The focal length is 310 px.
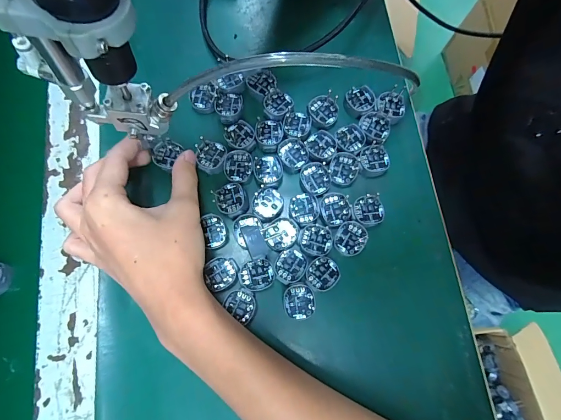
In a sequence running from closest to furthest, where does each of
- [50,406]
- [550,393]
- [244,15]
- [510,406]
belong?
[50,406] < [244,15] < [550,393] < [510,406]

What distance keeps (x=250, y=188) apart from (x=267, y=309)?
0.331 feet

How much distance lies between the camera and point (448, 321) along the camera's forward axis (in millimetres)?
253

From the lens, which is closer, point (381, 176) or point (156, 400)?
point (156, 400)

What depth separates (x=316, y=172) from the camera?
0.897 ft

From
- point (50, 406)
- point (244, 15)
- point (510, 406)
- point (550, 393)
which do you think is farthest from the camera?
point (510, 406)

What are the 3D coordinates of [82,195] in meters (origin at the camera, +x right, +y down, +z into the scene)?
(-0.157, -0.011, 0.249)

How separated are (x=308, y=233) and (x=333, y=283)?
1.78 inches

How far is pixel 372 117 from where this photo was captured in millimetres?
285

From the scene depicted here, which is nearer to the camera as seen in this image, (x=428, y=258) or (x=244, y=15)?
(x=428, y=258)

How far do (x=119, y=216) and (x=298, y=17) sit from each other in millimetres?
268

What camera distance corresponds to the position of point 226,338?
0.20 meters

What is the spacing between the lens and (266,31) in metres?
0.32

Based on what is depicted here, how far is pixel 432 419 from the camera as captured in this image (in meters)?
0.23

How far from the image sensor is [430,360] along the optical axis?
0.24 m

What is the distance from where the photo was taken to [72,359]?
24.3 cm

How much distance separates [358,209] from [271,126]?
107mm

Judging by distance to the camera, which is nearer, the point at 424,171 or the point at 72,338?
the point at 72,338

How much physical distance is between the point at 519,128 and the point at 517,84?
3.4 centimetres

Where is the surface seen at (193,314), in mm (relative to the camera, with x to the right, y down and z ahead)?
(-55, 66, 196)

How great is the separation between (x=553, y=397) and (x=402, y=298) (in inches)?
26.54

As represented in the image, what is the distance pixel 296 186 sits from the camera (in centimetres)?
27.0

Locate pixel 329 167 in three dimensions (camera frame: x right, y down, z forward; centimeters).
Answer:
(4.3, -3.7, 27.5)
